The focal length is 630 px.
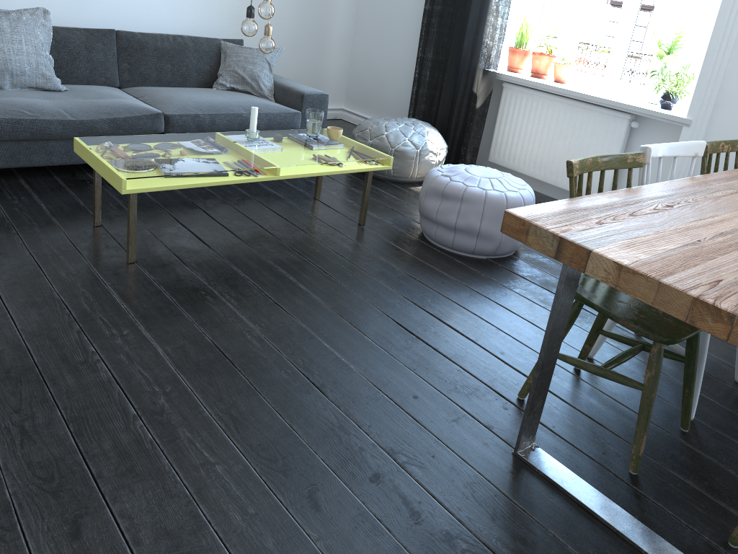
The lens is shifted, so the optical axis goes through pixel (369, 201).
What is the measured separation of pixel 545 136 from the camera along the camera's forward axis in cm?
438

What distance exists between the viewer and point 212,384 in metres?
1.95

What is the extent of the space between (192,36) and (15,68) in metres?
1.29

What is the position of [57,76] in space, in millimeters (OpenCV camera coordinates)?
(-1920, -766, 3909)

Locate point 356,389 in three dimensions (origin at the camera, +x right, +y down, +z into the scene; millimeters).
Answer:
(-40, 603, 2031)

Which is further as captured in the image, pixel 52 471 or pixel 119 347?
pixel 119 347

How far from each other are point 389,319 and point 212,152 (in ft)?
30.4

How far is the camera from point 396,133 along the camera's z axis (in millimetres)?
4214

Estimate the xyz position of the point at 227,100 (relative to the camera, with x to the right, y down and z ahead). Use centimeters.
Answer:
(-92, -65, 411)

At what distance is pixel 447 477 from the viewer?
67.8 inches

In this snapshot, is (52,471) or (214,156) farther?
(214,156)

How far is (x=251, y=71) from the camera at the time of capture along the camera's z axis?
176 inches

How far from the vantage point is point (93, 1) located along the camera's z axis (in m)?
4.32

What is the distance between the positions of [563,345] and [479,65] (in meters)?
2.58

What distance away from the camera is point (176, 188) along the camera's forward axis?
8.42 feet

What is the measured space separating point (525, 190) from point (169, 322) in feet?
6.17

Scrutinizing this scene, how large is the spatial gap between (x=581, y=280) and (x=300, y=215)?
1788 mm

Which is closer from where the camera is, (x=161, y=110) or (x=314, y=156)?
(x=161, y=110)

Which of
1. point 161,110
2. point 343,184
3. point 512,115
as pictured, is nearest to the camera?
point 161,110

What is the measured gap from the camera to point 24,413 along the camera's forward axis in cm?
172

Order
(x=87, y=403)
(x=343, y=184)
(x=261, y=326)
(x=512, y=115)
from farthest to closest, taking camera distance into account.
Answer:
(x=512, y=115), (x=343, y=184), (x=261, y=326), (x=87, y=403)

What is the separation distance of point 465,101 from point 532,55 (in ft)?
1.87

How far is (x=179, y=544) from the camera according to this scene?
55.3 inches
